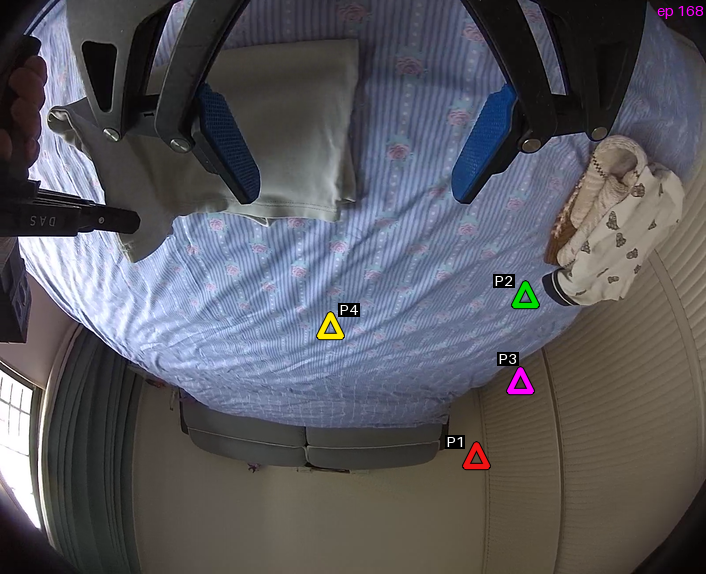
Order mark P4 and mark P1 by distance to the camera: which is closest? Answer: mark P4
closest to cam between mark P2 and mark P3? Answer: mark P2
